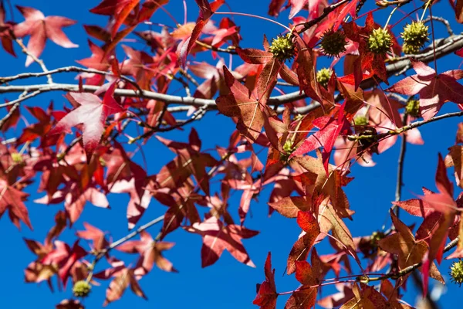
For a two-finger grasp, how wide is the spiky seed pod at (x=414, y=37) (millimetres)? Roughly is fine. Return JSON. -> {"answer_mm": 34}
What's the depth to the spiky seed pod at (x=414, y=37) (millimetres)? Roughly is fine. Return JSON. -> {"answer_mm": 816}
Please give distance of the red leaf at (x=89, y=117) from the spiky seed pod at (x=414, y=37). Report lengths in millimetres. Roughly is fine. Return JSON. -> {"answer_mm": 335}
